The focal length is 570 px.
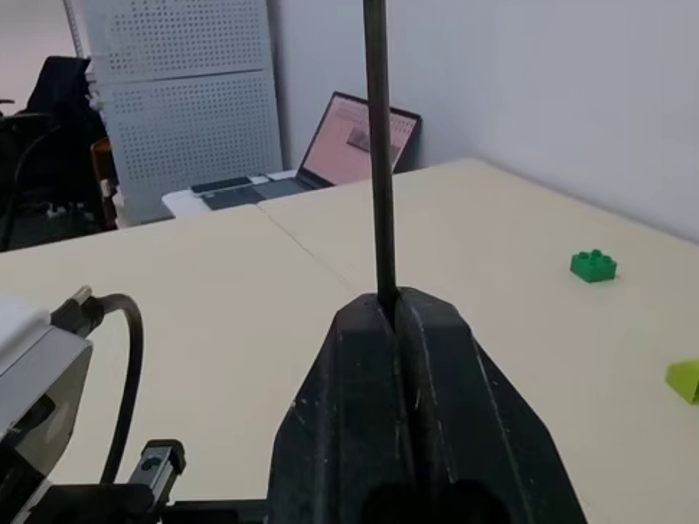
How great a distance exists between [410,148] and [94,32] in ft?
2.908

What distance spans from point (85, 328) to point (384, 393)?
12.2cm

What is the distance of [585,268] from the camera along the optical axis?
0.567 meters

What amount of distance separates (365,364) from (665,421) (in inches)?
15.53

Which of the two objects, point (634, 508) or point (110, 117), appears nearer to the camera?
point (634, 508)

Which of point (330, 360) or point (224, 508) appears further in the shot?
point (224, 508)

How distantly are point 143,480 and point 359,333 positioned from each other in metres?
0.124

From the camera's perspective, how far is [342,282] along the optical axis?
584 mm

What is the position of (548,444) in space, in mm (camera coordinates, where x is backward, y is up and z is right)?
(-65, -21, 23)

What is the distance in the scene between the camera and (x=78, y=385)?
135mm

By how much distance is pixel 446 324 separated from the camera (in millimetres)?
78

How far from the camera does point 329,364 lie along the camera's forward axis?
0.074 metres

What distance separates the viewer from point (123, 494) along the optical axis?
0.490 feet

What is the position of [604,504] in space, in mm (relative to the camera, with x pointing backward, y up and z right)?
(-329, -141, 148)

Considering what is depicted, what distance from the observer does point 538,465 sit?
0.204 feet

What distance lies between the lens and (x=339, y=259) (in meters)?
0.635
